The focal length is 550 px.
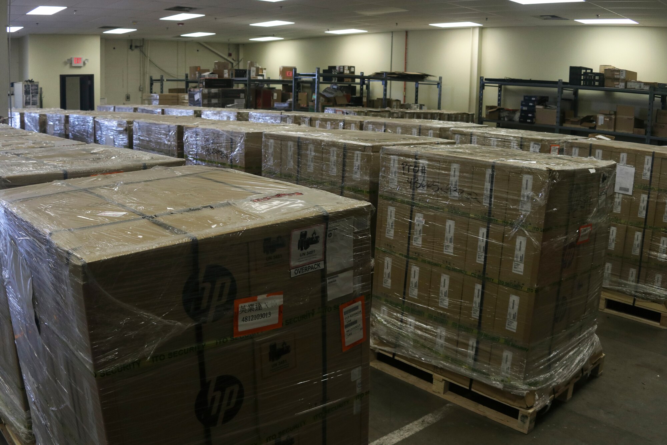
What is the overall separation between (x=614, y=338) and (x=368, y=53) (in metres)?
12.7

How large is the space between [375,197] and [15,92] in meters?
11.9

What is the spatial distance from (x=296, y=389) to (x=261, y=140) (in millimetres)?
2736

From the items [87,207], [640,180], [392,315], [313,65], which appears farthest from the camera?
[313,65]

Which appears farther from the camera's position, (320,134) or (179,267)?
(320,134)

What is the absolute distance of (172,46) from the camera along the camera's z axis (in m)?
18.8

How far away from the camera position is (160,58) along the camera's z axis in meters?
18.7

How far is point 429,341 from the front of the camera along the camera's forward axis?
3342 mm

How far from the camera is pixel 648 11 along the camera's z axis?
8672 mm

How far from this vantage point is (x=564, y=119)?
34.3 feet

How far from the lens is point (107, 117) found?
5.71 metres

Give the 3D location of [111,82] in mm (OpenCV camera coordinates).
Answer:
(-7285, -4576, 17922)

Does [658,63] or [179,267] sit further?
[658,63]

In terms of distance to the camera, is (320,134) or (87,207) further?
(320,134)

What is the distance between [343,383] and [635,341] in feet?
11.1

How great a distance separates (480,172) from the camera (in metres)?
2.97

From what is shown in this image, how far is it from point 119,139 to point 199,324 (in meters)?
4.24

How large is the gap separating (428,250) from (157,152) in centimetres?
274

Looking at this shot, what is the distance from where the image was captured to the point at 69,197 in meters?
1.85

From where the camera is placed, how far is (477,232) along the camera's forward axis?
119 inches

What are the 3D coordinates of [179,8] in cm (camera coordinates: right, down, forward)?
(-316, -440, 1123)

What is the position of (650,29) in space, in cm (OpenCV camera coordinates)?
(609, -372, 1051)

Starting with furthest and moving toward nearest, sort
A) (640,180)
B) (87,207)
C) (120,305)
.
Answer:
(640,180) > (87,207) > (120,305)
